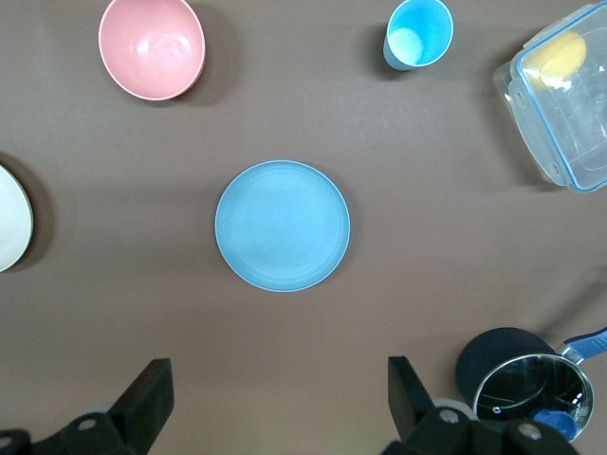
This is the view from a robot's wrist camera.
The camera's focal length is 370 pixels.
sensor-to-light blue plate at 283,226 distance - 56.8 centimeters
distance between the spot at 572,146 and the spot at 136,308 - 68.9 centimeters
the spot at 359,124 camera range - 53.7 centimeters
